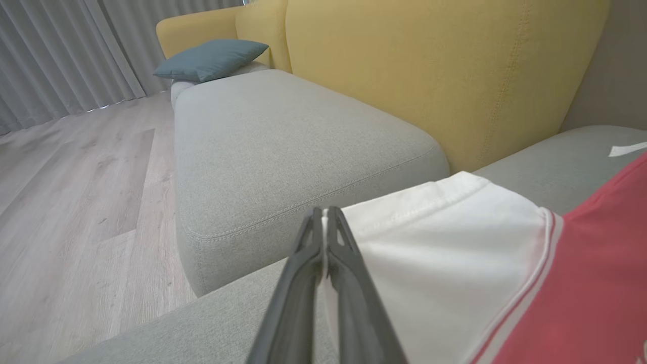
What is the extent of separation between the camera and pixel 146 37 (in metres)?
2.53

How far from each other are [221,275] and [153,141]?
1.63 m

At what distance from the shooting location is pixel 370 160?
1.534 ft

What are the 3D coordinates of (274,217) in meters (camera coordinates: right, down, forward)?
(-0.078, 0.038, 0.397)

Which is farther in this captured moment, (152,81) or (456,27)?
(152,81)

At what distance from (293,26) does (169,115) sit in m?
1.48

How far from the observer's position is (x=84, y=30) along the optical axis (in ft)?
7.40

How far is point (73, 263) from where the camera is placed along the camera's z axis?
2.641ft

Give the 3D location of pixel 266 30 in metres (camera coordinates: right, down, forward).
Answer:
(-0.321, -0.921, 1.375)

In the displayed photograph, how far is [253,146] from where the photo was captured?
1.707ft

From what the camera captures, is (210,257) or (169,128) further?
(169,128)

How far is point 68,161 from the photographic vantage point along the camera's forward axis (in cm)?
152.7

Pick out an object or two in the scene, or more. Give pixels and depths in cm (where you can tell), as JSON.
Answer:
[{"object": "teal pillow", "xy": [210, 58], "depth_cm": 122.9}, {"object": "white shoulder panel", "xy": [445, 242]}]

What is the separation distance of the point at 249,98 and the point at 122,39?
9.125 feet

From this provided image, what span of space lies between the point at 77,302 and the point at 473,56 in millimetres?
1173

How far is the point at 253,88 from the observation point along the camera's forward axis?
925 mm

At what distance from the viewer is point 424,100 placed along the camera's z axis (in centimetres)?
58.0

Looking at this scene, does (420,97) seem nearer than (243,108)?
Yes
